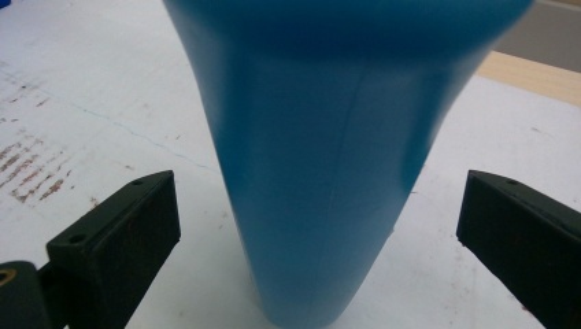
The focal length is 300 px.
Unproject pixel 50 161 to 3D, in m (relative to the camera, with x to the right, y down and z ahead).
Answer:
(-0.169, -0.002, 0.207)

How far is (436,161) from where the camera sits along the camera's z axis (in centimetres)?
21.1

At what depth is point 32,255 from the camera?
168mm

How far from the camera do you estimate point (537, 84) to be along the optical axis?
268mm

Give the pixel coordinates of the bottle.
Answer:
(322,156)

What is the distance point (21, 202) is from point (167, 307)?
124 mm

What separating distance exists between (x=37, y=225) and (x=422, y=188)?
0.24 meters

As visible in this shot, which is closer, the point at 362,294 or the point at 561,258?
the point at 561,258

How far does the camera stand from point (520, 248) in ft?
0.24

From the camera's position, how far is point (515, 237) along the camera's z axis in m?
0.07

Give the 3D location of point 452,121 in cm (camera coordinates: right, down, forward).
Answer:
(12.9, -3.4, 23.6)

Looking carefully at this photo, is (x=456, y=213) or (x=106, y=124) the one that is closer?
(x=456, y=213)

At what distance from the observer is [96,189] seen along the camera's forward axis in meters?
0.19

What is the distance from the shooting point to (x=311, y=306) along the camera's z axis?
0.12m

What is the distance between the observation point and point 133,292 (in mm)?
70

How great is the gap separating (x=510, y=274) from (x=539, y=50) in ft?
1.02

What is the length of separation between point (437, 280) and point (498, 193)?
104 millimetres

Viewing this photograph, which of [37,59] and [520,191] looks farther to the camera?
[37,59]
